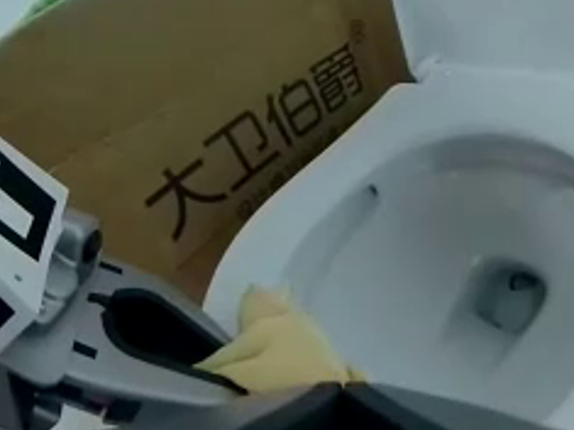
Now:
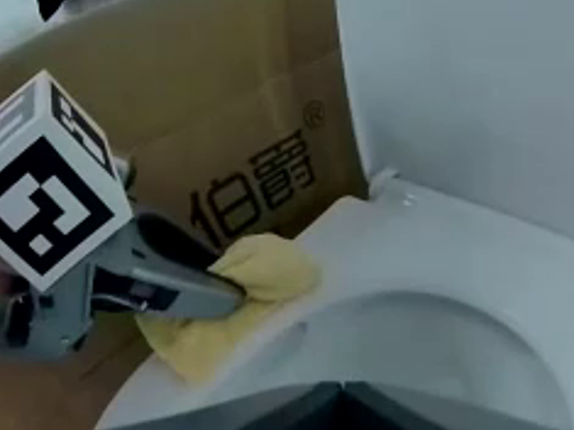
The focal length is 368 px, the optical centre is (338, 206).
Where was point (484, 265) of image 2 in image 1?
[519, 107]
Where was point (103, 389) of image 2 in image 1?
[196, 281]
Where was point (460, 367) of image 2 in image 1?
[507, 222]
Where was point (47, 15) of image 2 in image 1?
out of view
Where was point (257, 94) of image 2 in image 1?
[312, 12]
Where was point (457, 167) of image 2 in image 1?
[487, 42]
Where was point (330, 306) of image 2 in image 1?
[401, 156]
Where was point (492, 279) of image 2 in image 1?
[526, 116]
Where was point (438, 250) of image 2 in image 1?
[480, 105]
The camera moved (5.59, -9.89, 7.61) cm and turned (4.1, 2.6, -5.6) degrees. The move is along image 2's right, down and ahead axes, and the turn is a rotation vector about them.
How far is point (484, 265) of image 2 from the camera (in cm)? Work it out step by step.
In image 1: (519, 107)
Lens distortion: too large to triangulate
Depth by eye ≈ 26.7 cm
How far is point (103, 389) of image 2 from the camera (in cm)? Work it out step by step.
In image 1: (196, 281)
Lens distortion: too large to triangulate
Depth by eye ≈ 34.6 cm
